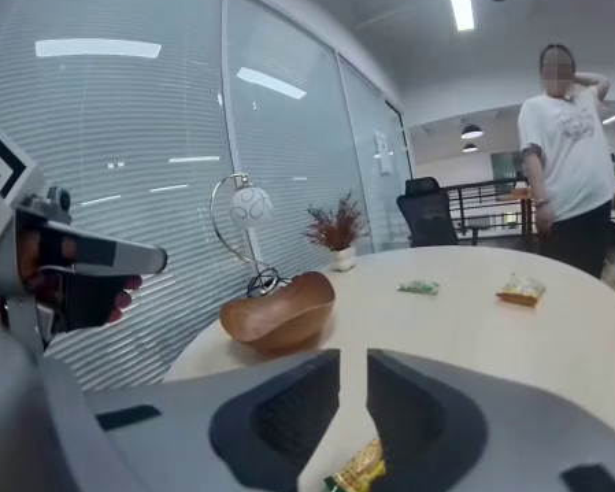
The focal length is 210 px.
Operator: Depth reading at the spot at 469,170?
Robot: ~270.6 centimeters
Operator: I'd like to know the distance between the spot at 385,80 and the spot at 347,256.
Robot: ~284.3 centimeters
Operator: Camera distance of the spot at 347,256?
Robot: ~74.0 centimeters
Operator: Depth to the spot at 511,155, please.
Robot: ~210.1 centimeters
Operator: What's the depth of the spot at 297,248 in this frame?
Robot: ~104.7 centimeters
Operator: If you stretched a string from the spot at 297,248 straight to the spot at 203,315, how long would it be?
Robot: ~52.3 centimeters
